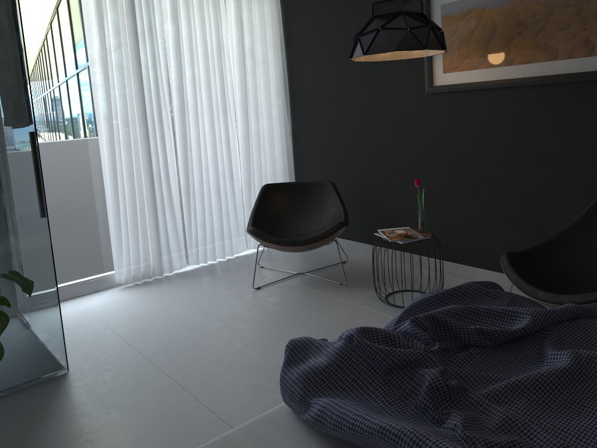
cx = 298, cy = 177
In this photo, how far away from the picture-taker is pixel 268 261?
176 inches

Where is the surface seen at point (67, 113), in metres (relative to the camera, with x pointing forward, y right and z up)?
(3.83, -1.71, 0.48)

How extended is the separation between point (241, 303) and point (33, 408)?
56.1 inches

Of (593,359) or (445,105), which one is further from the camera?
(445,105)

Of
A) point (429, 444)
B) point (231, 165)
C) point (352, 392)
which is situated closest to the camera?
point (429, 444)

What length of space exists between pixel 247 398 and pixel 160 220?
7.16 ft

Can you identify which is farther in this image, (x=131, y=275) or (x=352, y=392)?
(x=131, y=275)

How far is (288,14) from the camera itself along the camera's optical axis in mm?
4815

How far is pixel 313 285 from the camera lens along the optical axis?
378 cm

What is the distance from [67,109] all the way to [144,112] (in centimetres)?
55

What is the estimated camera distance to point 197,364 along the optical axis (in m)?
2.71

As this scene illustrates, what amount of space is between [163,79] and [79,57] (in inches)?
25.1

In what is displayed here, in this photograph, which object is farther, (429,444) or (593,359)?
(593,359)

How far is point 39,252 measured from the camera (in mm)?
2599

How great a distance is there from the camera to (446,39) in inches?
139

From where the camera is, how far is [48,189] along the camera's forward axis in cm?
377

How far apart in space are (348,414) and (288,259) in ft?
10.8

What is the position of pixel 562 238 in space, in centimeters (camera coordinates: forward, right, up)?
(285, 146, -33)

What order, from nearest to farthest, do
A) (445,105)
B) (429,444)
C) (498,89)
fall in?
(429,444), (498,89), (445,105)

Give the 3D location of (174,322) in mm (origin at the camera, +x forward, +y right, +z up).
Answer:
(3283, -790, -919)

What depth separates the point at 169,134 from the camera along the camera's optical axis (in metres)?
4.21

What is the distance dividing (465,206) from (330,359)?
97.3 inches

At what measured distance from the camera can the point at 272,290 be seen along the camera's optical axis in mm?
3733
